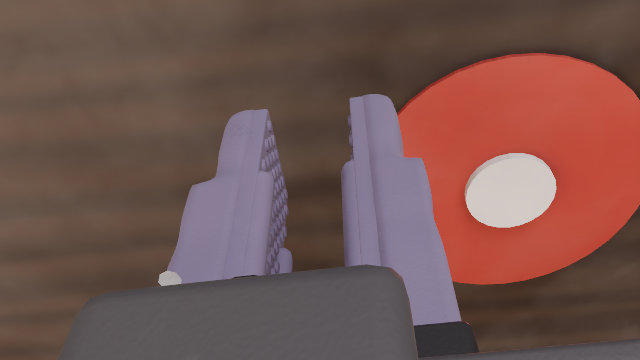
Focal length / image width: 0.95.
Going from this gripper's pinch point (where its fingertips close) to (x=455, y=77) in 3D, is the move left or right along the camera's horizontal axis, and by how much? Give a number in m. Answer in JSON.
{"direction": "right", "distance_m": 0.045}

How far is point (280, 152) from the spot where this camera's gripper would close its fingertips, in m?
0.06

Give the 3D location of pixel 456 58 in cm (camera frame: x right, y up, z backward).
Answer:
(4.4, 3.9, -19.8)

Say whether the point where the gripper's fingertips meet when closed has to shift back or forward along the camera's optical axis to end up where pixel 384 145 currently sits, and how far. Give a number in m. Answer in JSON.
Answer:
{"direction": "back", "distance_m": 0.029}

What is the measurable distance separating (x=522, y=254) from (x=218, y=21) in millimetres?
147

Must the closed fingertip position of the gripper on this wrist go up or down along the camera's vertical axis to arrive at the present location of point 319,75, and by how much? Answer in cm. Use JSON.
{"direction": "up", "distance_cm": 2.6}

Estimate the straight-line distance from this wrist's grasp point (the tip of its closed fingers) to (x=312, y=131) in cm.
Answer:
5.8

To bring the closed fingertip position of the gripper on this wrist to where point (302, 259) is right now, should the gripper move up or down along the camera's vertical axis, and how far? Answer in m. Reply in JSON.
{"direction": "down", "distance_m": 0.041}

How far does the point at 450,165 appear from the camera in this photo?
21.7 cm

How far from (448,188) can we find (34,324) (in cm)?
19.5

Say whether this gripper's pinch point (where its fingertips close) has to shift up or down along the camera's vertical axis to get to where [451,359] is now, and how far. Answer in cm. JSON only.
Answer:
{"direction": "down", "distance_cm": 2.9}

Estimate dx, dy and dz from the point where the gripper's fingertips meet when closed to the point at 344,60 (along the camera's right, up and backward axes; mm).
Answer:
(9, 31, -41)

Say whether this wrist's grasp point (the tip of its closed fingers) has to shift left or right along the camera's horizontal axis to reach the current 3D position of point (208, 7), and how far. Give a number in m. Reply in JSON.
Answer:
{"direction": "left", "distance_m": 0.033}

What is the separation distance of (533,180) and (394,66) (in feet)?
0.22

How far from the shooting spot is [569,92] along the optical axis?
0.20 m

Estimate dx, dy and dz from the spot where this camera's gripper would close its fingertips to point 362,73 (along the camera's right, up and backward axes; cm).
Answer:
(1.5, 2.7, -4.4)

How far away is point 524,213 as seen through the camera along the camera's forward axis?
0.744 ft

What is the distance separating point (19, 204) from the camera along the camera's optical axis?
23.6 centimetres

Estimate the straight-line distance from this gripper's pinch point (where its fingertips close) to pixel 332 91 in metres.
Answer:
0.05

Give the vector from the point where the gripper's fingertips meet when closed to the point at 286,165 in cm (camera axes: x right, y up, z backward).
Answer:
(-1.1, -0.3, -6.6)
